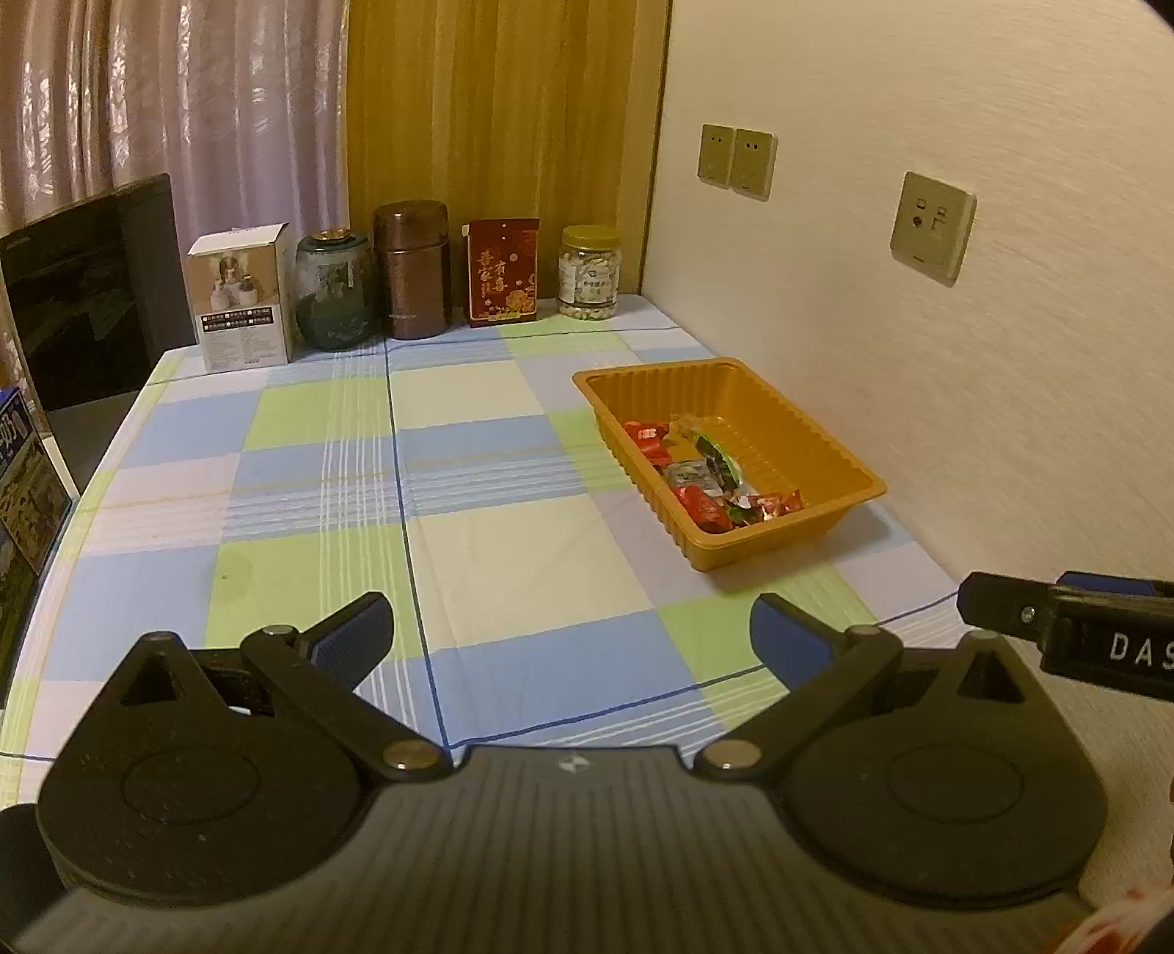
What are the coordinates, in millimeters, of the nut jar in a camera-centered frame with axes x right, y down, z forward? (29, -298, 806)
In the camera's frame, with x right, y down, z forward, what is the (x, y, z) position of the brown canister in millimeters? (-226, -277, 711)
